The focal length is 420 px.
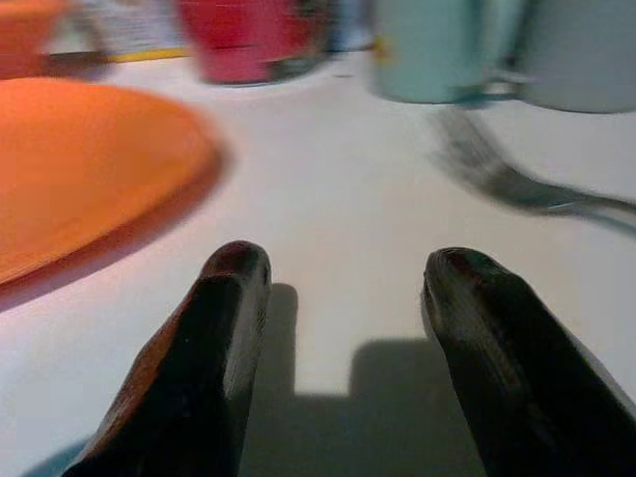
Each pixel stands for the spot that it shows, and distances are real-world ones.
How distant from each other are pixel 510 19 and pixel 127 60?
33.1 centimetres

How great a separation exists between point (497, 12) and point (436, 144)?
74 mm

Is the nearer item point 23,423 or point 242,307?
point 242,307

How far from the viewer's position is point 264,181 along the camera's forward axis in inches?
7.15

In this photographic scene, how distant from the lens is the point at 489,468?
75 millimetres

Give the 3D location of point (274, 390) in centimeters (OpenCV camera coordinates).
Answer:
(-1.1, 3.6, 10.1)

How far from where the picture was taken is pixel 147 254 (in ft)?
0.473

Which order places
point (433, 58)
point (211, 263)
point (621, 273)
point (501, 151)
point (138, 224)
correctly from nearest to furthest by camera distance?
point (211, 263)
point (621, 273)
point (138, 224)
point (501, 151)
point (433, 58)

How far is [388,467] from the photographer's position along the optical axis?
84mm

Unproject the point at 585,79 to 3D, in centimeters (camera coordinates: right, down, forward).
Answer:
(14.0, -8.3, 21.8)

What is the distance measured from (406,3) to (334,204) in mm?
136

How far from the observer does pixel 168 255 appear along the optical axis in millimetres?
143

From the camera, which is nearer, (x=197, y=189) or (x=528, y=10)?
(x=197, y=189)

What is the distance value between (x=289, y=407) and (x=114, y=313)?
62mm

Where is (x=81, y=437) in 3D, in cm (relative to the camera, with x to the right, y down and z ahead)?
(-5.3, 4.4, 9.4)

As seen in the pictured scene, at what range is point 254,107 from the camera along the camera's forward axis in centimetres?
26.3

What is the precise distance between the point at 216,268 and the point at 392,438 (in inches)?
2.03

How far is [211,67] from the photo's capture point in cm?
30.8

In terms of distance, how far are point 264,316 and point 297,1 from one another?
242 mm

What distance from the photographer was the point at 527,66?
23.3 centimetres

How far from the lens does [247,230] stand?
6.03 inches

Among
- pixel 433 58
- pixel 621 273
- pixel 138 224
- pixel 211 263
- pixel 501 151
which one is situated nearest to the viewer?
pixel 211 263

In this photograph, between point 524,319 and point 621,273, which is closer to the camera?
point 524,319
